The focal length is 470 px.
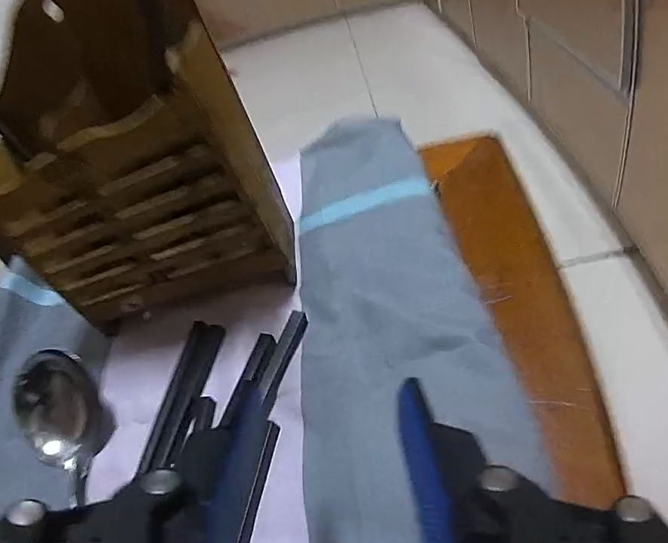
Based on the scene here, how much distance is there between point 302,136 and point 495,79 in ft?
1.899

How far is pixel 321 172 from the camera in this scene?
312mm

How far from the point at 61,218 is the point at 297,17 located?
6.711 ft

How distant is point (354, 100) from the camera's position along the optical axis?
51.75 inches

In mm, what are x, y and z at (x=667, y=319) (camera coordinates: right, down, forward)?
(524, 74, 591)

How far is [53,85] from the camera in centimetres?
20.7

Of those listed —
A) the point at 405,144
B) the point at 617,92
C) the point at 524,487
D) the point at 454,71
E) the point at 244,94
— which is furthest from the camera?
the point at 244,94

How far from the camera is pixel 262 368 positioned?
21.8cm

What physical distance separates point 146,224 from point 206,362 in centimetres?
7.8

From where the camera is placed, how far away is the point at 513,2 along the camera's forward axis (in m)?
0.847

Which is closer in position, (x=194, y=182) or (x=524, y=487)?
(x=524, y=487)

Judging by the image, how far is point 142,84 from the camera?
21.3cm

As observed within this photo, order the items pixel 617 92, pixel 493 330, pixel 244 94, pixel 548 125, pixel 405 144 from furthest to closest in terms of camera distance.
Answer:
pixel 244 94
pixel 548 125
pixel 617 92
pixel 405 144
pixel 493 330

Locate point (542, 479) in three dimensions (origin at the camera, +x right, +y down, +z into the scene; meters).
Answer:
(0.075, 0.075, 0.144)

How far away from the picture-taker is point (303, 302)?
243 millimetres

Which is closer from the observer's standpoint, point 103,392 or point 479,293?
point 479,293

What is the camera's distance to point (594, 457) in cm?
15.2

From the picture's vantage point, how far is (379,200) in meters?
0.268

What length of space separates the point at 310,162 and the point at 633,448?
0.549m

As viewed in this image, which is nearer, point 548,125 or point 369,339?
point 369,339

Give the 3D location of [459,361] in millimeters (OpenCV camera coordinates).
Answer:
(53, 38, 189)

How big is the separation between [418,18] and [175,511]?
199.6 cm

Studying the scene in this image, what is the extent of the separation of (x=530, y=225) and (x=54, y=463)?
11.88 inches
